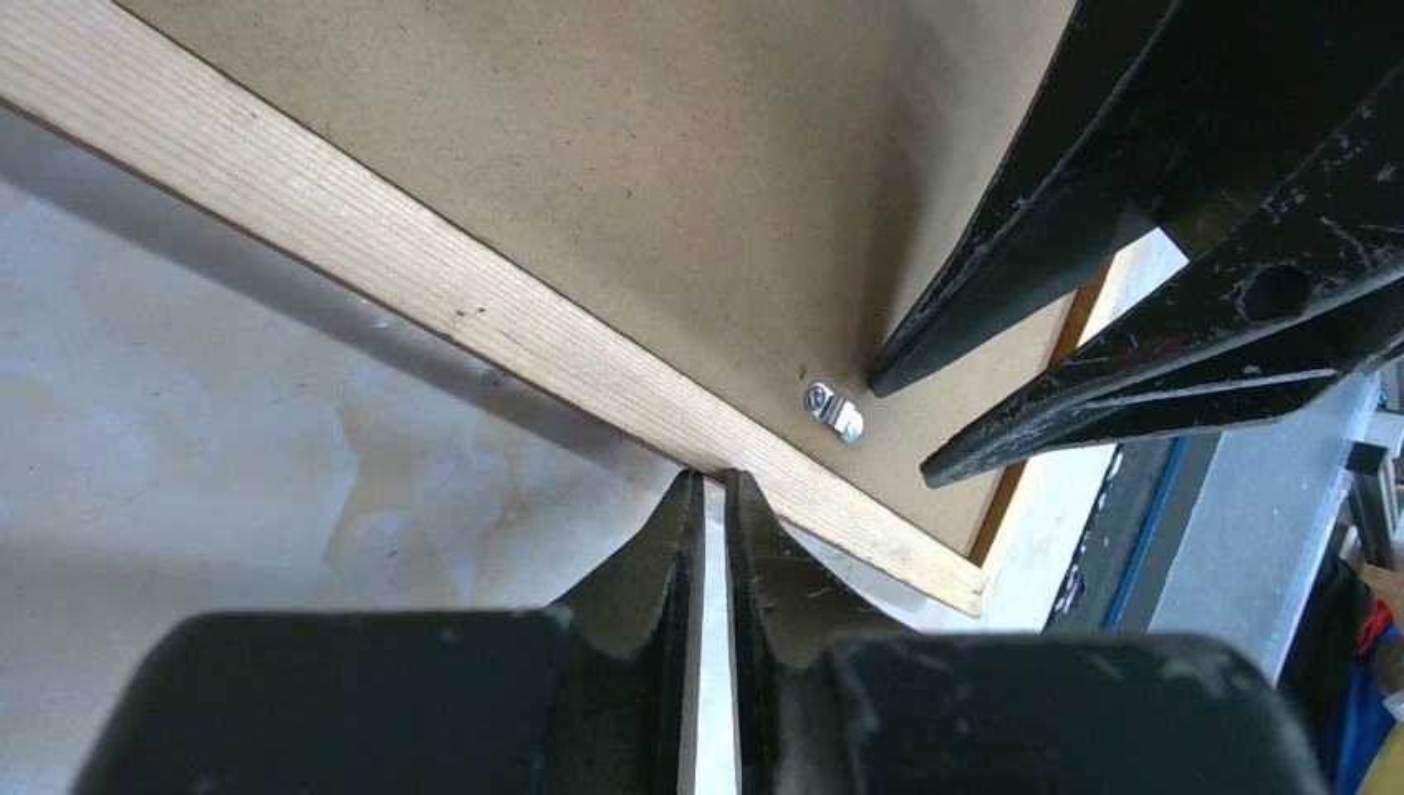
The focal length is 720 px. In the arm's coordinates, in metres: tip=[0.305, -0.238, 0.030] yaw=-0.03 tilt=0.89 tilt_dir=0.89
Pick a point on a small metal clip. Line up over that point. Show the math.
Small metal clip: pixel (835, 413)
Spot straight below the gripper: (714, 490)
Gap right in the picture ≈ 0.039 m
Gap up in the picture ≈ 0.011 m
Picture right, in the arm's axes = (cos(yaw), sin(yaw)) = (cos(-0.03), sin(-0.03)) = (1.000, -0.030)
Picture up, in the arm's axes = (-sin(yaw), cos(yaw)) = (0.030, 1.000)
Move = gap right × picture right + gap up × picture up = 0.039 × (1.000, -0.030) + 0.011 × (0.030, 1.000) = (0.039, 0.010) m
Goal = tip + move = (0.305, -0.238) + (0.039, 0.010) = (0.344, -0.228) m
Distance to move = √(0.039² + 0.010²) = 0.040 m
Lined up before the move (within 0.02 m)? 0.040 ≥ 0.02, so no
